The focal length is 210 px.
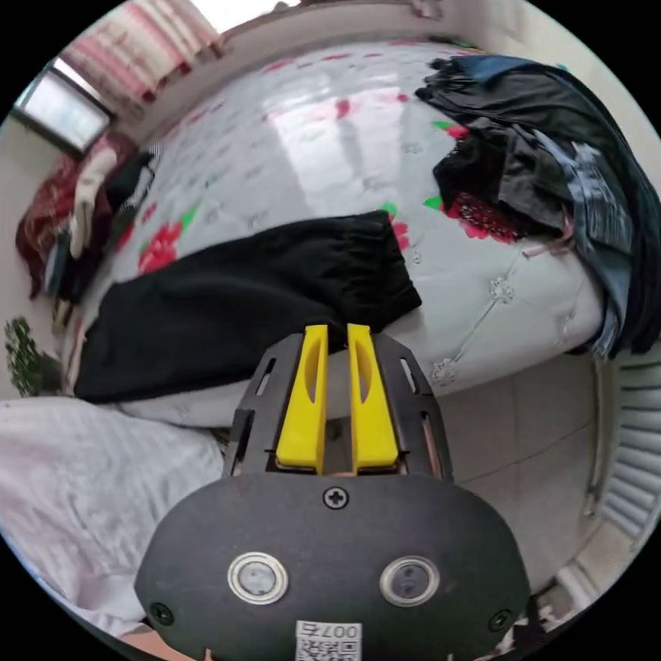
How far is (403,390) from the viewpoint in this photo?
0.080 metres

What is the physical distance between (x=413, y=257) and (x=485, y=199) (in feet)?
0.475

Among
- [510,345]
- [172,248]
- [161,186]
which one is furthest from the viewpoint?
[161,186]

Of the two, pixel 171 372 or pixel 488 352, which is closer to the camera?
pixel 488 352

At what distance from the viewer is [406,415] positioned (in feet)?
0.232

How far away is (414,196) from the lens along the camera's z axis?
239 millimetres

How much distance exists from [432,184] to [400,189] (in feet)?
0.154

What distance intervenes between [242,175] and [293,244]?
0.249m

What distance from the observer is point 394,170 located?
25.5 centimetres

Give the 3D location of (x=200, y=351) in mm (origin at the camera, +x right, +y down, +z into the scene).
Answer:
(-173, 27, 256)

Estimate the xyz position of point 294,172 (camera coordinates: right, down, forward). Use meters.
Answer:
(-0.059, -0.261, 0.299)

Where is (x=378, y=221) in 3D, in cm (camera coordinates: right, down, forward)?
(5.5, -12.6, 22.7)

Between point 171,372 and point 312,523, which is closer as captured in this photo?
point 312,523

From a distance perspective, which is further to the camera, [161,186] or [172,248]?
[161,186]

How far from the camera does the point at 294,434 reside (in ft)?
0.216

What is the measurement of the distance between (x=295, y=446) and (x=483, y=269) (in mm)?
250

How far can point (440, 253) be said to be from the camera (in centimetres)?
21.6

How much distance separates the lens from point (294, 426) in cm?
6.8

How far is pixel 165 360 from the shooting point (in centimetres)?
26.8

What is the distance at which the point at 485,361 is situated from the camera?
190 millimetres

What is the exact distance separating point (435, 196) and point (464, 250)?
0.089 meters

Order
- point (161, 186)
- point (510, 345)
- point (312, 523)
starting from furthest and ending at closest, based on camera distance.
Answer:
point (161, 186) → point (510, 345) → point (312, 523)

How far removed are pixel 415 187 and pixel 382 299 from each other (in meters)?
0.175
